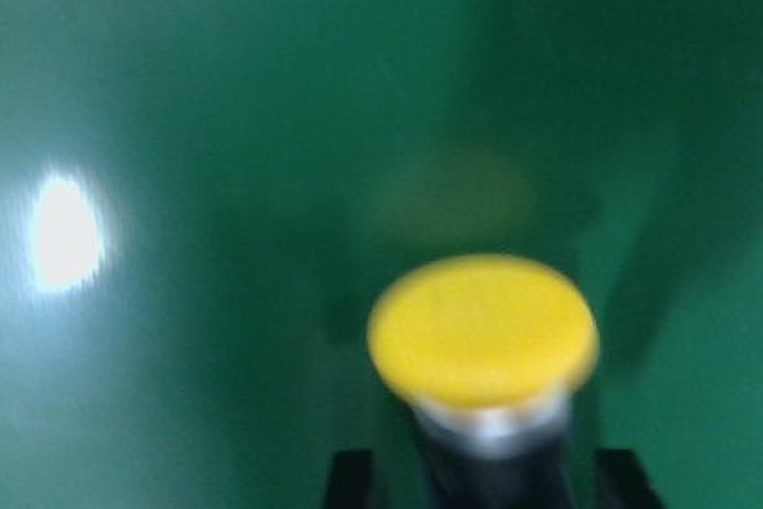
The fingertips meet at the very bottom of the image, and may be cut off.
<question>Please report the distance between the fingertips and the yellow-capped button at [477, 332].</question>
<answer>approx. 1.6 inches</answer>
